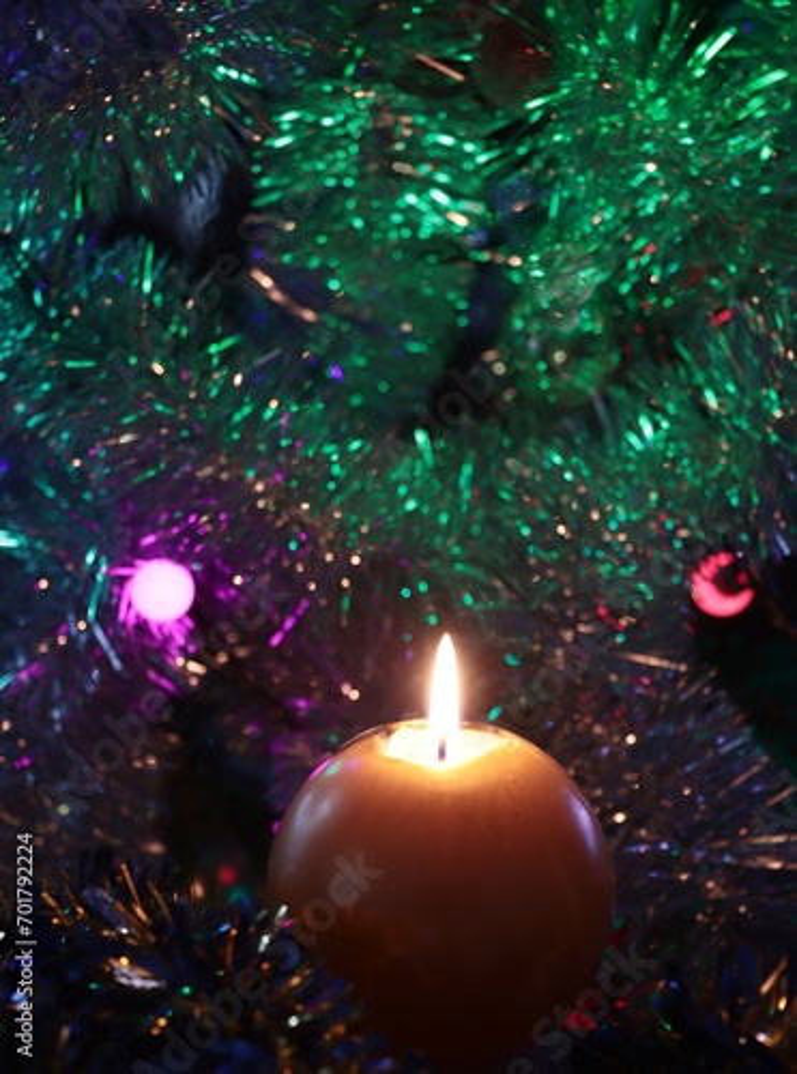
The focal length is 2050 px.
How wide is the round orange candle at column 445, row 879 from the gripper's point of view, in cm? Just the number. 7.6
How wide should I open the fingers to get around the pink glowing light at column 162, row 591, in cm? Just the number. 1.8
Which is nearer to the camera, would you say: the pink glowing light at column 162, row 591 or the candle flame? candle flame
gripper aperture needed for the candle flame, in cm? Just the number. 0.6
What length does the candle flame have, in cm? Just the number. 2.9
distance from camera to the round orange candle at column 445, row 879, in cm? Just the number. 44.0
